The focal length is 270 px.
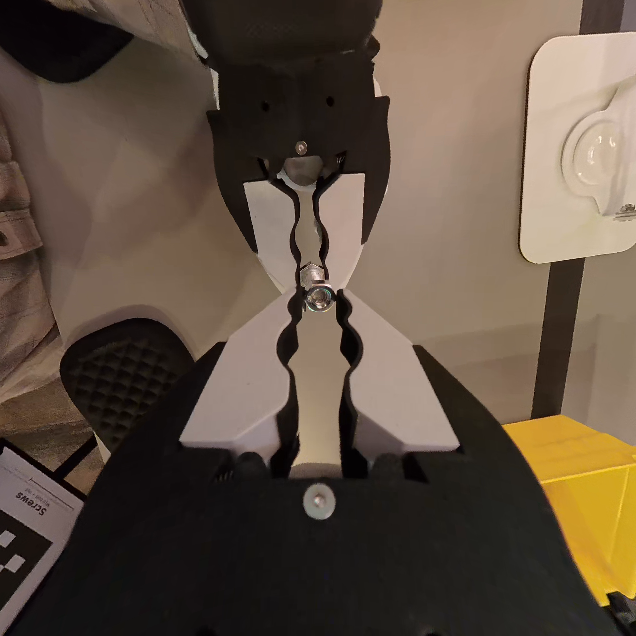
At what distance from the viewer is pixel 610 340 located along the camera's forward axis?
1.210ft

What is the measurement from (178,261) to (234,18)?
0.262 m

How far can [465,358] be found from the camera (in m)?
0.349

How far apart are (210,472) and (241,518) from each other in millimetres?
14

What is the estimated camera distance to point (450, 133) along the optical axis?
0.284m

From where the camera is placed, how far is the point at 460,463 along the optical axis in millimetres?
60

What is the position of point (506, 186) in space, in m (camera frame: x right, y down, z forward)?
(0.215, -0.150, 0.304)

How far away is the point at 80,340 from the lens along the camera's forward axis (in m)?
0.278

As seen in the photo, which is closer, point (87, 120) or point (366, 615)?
point (366, 615)

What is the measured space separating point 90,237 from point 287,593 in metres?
0.340

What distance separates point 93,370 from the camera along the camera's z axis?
27.8 cm

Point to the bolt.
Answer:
(311, 275)

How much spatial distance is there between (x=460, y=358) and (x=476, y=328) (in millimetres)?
43

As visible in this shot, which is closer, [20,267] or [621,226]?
[20,267]

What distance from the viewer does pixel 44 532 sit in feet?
1.563

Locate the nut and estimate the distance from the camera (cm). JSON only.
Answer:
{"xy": [320, 298], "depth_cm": 14.8}

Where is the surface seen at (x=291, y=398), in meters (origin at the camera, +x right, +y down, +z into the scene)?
(-0.007, 0.023, 0.075)

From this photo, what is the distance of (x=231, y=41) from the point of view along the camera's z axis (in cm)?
5.7

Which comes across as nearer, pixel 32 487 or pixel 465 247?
pixel 465 247
